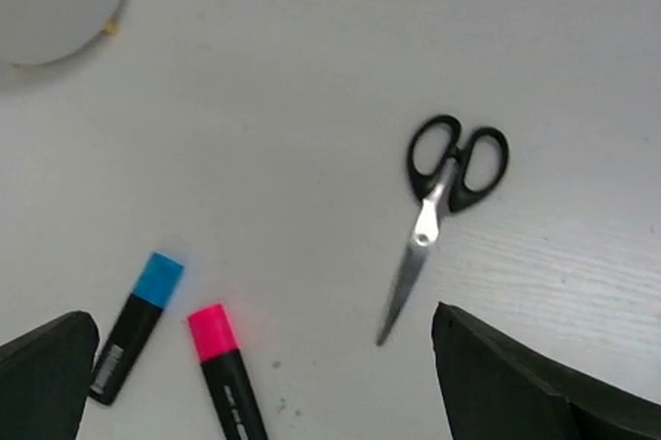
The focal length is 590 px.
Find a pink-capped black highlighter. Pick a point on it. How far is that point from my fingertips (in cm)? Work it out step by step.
Where the fingertips would meet: pixel (262, 321), depth ≈ 14.9 cm
Pink-capped black highlighter: pixel (223, 364), depth ≈ 36.6 cm
Ahead = object depth - fingertip depth = 36.6 - 14.9 = 21.7 cm
Right of the fingertips ≈ -3.2 cm
Down from the fingertips ≈ 5.5 cm
Total distance = √(ahead² + right² + down²) = √(21.7² + (-3.2)² + 5.5²) = 22.6 cm
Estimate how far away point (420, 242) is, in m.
0.376
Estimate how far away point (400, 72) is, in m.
0.418
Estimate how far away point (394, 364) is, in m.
0.359
